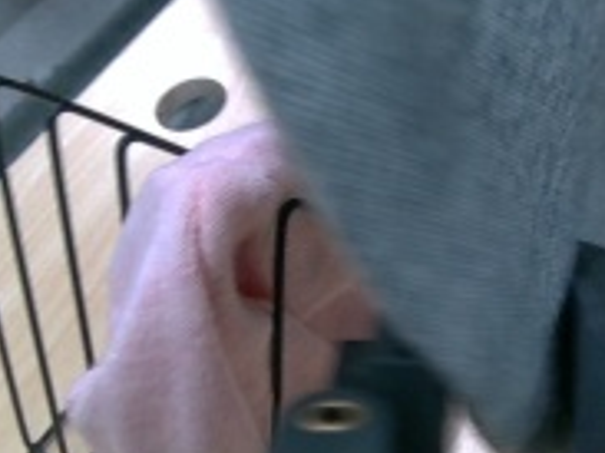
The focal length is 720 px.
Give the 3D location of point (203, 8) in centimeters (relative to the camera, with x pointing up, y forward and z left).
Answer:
(16.4, 57.1, 7.1)

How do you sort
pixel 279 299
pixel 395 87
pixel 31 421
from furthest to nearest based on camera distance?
pixel 31 421 > pixel 279 299 > pixel 395 87

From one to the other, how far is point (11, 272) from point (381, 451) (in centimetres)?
43.2

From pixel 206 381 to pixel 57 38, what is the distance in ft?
5.160

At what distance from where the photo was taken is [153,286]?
18.3cm

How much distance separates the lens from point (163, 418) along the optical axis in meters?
0.192

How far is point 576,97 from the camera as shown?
0.081 m

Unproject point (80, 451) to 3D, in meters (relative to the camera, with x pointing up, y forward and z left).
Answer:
(-0.113, 0.376, 0.108)

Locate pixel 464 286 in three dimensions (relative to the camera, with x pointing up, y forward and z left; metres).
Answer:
(-0.007, 0.080, -0.019)

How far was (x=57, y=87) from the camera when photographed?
1524mm

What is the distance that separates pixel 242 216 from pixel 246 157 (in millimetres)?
17

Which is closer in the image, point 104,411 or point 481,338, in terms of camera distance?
point 481,338

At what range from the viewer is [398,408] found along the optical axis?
0.078 meters

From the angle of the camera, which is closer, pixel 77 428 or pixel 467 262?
pixel 467 262

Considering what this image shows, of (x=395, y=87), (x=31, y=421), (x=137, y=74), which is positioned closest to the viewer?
(x=395, y=87)

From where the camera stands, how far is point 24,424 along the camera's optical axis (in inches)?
14.52

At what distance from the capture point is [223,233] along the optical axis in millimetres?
180

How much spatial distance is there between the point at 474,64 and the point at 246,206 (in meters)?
0.116

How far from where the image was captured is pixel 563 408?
0.098 meters

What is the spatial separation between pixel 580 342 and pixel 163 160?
42.0cm

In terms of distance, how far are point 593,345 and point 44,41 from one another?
169.0 cm

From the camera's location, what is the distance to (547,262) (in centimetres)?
8.6

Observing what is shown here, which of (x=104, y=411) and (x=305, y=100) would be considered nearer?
(x=305, y=100)
